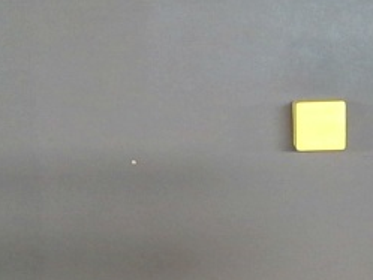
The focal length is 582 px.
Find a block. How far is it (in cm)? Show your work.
Pixel: (321, 126)
Edges: (289, 125), (346, 125)
Apparent size = 346 - 289 = 57 px
Real size ≈ 5.7 cm
Depth = focal length × real size / apparent size = 582 × 5.7 / 57 = 58.2 cm
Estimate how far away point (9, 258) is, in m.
0.672
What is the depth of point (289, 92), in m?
0.624
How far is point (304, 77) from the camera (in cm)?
62.1
